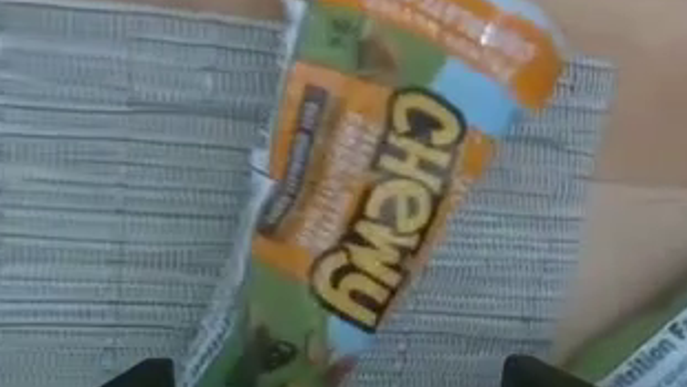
### what is distance of the point at (12, 116) to the camera
(in centimeters)
12.8

### what is distance of the point at (666, 248) to the camera
(in centimeters)
18.0

### what is distance of the point at (548, 1) to the camera
(in centimeters)
15.9

### what is distance of the point at (641, 63) to the camera
(in centimeters)
16.9

### what is distance of the point at (679, 122) to the camera
(in centimeters)
17.5

### what is distance of the point at (601, 228) to the camera
(in centimeters)
17.4

### How far does the camera sit from the point at (153, 158)? (in centimeters)
13.8

